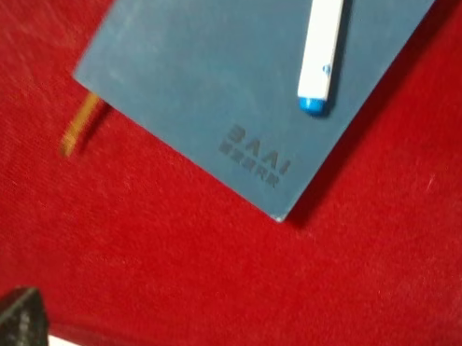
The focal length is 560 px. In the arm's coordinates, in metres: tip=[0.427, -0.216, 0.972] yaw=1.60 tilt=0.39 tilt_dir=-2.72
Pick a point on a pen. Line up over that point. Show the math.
Pen: at (318, 75)
Where the gripper would land: (306, 220)
Error right in the image ≈ 0.008 m
Error up in the image ≈ 0.084 m
Image right, in the arm's axes = (cos(yaw), sin(yaw)) = (cos(1.60), sin(1.60)) = (-0.029, 1.000)
Image up, in the arm's axes = (-sin(yaw), cos(yaw)) = (-1.000, -0.029)
Move = error right * image right + error up * image up = 0.008 * (-0.029, 1.000) + 0.084 * (-1.000, -0.029) = (-0.084, 0.006) m
New position = tip + move = (0.427, -0.216) + (-0.084, 0.006) = (0.343, -0.210) m
Distance to move = sqrt((-0.084)^2 + 0.006^2) = 0.084 m
Already lined up (within 0.02 m)? 0.084 >= 0.02, so no
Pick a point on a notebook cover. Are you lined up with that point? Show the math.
Notebook cover: at (193, 53)
Where the gripper would land: (306, 220)
Error right in the image ≈ -0.064 m
Error up in the image ≈ 0.101 m
Image right, in the arm's axes = (cos(yaw), sin(yaw)) = (cos(1.60), sin(1.60)) = (-0.029, 1.000)
Image up, in the arm's axes = (-sin(yaw), cos(yaw)) = (-1.000, -0.029)
Move = error right * image right + error up * image up = -0.064 * (-0.029, 1.000) + 0.101 * (-1.000, -0.029) = (-0.099, -0.067) m
New position = tip + move = (0.427, -0.216) + (-0.099, -0.067) = (0.328, -0.283) m
Distance to move = sqrt((-0.099)^2 + (-0.067)^2) = 0.120 m
Lined up (within 0.02 m)? 0.120 >= 0.02, so no
